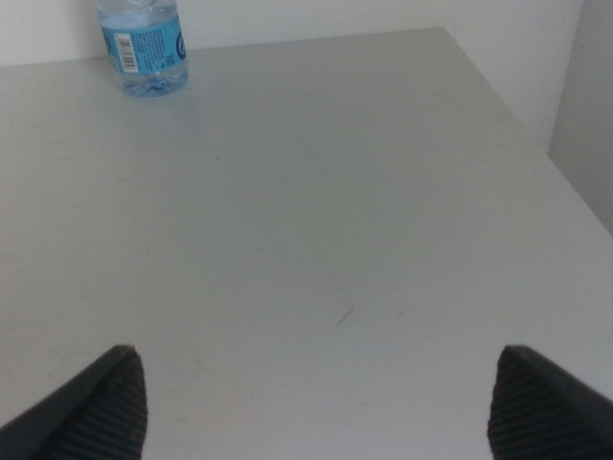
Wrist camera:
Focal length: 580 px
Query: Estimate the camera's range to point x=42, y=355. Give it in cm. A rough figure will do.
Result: 29 cm.
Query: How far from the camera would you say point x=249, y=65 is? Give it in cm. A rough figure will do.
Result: 56 cm.
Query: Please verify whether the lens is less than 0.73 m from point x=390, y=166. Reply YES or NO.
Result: YES.
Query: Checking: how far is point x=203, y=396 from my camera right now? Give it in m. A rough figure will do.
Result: 0.26 m.
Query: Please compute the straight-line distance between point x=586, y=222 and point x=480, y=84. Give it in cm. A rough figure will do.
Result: 20 cm.
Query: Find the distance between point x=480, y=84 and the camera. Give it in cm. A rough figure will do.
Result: 50 cm.
